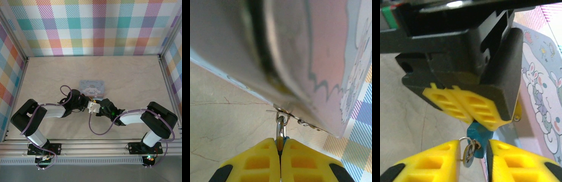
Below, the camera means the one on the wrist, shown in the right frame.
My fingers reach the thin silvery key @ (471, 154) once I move 0.2 centimetres to the left, 0.4 centimetres down and 0.2 centimetres back.
